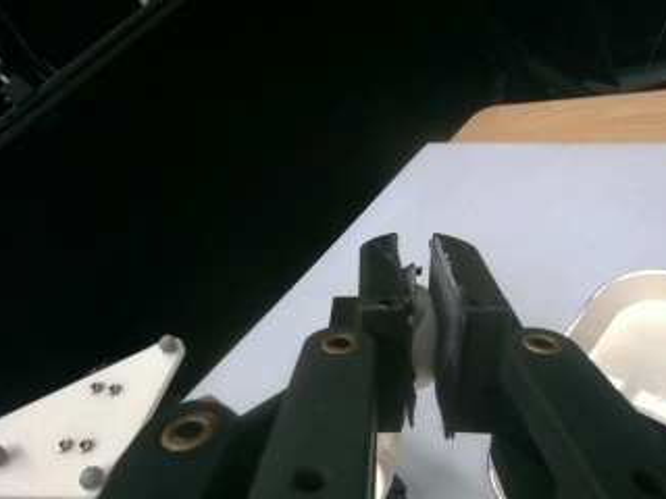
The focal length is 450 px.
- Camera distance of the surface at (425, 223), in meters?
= 0.44
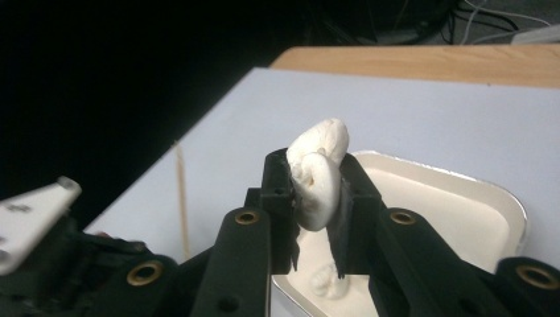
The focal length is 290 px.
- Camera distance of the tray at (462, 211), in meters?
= 0.22
